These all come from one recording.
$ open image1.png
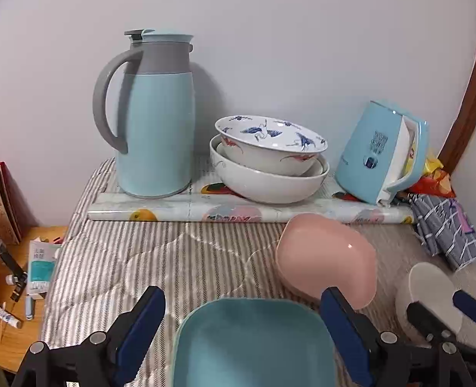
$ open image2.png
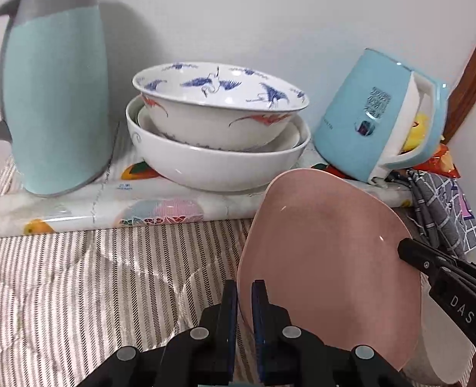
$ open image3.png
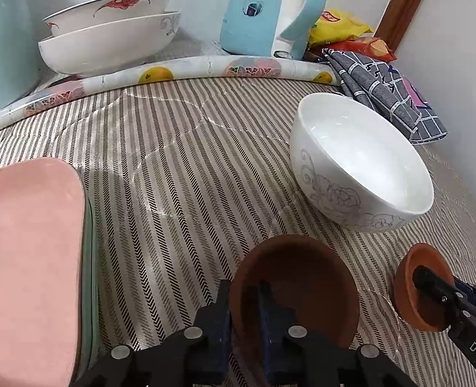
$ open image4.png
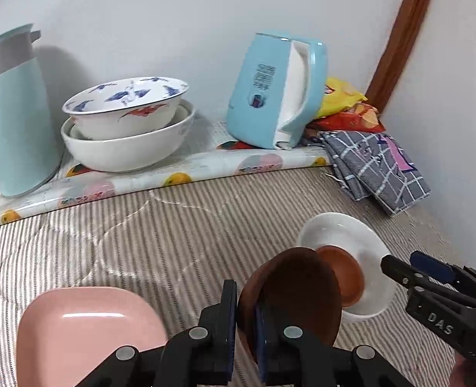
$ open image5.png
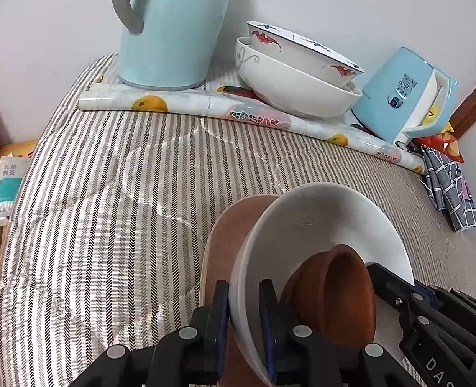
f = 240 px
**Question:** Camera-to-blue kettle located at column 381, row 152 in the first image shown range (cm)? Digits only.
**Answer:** 37.8

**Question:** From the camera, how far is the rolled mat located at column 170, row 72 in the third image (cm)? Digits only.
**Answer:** 23.7

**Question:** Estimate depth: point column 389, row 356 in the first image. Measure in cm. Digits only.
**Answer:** 5.3

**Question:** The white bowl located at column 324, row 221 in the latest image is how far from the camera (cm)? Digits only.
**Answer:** 14.7

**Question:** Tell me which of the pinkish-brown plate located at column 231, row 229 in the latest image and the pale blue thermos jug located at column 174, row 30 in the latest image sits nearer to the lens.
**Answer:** pinkish-brown plate

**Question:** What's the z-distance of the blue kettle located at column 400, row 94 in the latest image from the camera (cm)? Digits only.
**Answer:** 32.9

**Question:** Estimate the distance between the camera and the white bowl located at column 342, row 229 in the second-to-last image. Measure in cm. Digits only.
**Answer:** 25.1

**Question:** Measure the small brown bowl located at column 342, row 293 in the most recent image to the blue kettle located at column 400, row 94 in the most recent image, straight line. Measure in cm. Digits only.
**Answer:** 39.9

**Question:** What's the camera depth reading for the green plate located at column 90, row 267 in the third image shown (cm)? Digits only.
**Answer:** 8.2

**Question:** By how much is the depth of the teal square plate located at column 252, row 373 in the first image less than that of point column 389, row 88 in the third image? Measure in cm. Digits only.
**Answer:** 16.2

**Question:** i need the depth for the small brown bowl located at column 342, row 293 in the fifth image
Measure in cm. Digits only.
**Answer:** 11.9

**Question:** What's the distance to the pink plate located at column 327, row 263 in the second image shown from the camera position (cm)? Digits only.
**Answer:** 16.5

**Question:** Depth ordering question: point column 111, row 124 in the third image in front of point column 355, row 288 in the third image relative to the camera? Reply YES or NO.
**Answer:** NO

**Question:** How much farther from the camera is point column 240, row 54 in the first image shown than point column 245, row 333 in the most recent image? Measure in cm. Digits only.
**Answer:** 28.9

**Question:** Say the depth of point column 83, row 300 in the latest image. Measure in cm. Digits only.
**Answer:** 12.0

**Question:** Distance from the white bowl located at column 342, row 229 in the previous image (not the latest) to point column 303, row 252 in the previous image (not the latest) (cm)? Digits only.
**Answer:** 16.3

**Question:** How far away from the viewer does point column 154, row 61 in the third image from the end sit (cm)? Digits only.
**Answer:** 29.1

